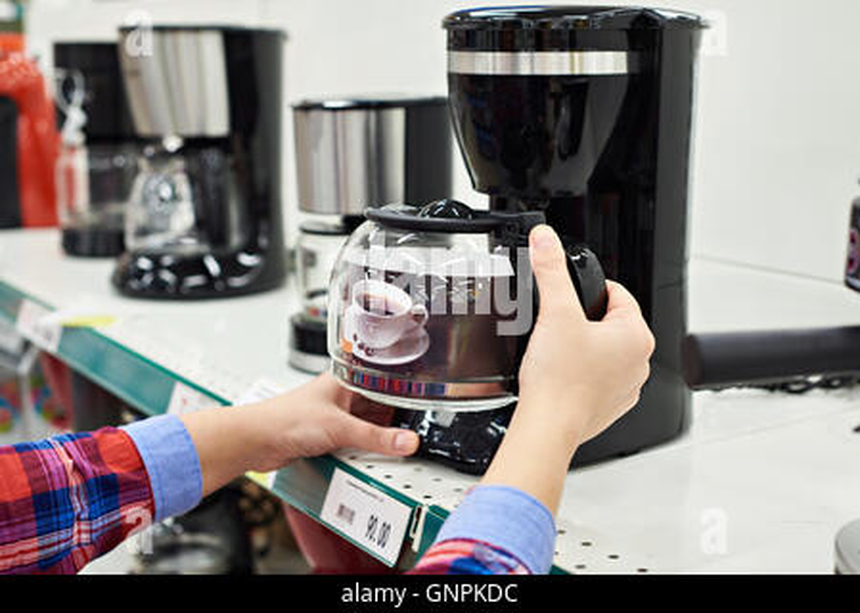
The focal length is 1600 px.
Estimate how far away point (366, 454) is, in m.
1.169
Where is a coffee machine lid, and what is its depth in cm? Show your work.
Location: (368, 102)
Edge pixels: (294, 106), (447, 100)
Size in pixels = sqrt((447 - 294)^2 + (106 - 100)^2) = 153 px
Physical size ≈ 13.0 cm
Depth = focal length * physical size / size in pixels = 1600 * 13.0 / 153 = 135.9 cm
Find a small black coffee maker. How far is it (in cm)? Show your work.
Location: (585, 175)
Edge pixels: (573, 6), (596, 458)
Size in pixels = sqrt((596 - 573)^2 + (458 - 6)^2) = 453 px
Physical size ≈ 31.6 cm
Depth = focal length * physical size / size in pixels = 1600 * 31.6 / 453 = 111.6 cm
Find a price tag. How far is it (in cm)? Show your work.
Location: (366, 516)
Edge pixels: (330, 485), (401, 544)
Size in pixels = sqrt((401 - 330)^2 + (544 - 485)^2) = 92 px
Physical size ≈ 6.4 cm
Depth = focal length * physical size / size in pixels = 1600 * 6.4 / 92 = 111.3 cm
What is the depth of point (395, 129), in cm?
136.6
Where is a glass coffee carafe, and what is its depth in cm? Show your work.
Location: (439, 305)
Edge pixels: (328, 341), (592, 255)
Size in pixels = sqrt((592 - 328)^2 + (341 - 255)^2) = 278 px
Physical size ≈ 17.7 cm
Depth = focal length * physical size / size in pixels = 1600 * 17.7 / 278 = 101.9 cm
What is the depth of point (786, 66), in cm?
145.8
